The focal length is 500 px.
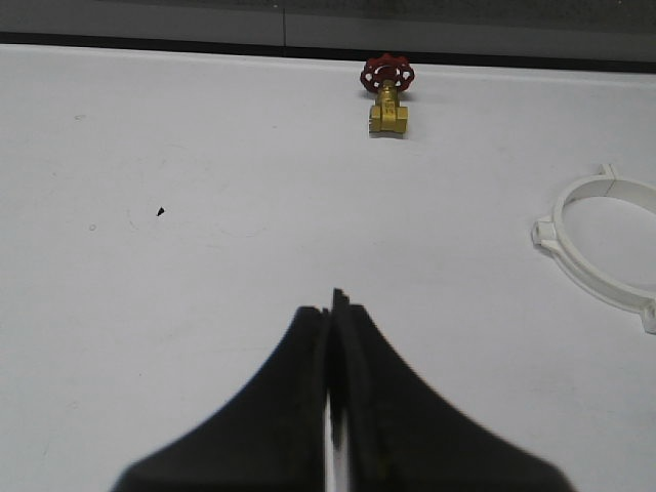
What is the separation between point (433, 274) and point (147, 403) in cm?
21.5

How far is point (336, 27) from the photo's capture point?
536mm

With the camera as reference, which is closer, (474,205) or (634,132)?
(474,205)

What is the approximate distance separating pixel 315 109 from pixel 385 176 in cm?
11.3

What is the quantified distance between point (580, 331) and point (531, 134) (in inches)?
8.25

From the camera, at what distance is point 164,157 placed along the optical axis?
451mm

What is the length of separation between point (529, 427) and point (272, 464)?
29.5cm

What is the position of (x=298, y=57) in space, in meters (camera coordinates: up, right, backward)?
(0.184, -0.033, -0.560)

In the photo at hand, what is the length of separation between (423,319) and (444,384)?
0.048 m

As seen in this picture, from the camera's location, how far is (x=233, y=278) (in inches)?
14.61

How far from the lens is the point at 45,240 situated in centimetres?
38.7

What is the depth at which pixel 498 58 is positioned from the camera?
0.554 metres

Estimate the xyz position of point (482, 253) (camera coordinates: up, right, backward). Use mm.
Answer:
(-24, 119, -392)

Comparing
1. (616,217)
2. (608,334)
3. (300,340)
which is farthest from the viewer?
(616,217)

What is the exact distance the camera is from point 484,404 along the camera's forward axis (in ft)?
1.039

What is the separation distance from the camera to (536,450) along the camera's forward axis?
0.986ft

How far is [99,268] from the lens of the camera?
0.373 meters

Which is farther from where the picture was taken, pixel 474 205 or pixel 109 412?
pixel 474 205

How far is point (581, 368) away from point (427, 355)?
101mm

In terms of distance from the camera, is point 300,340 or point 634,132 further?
point 634,132

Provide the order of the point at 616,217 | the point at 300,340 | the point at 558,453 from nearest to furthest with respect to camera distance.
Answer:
the point at 300,340 < the point at 558,453 < the point at 616,217

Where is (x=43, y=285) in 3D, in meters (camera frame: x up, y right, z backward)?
(-0.044, -0.203, -0.362)

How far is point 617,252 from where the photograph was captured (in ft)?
1.300
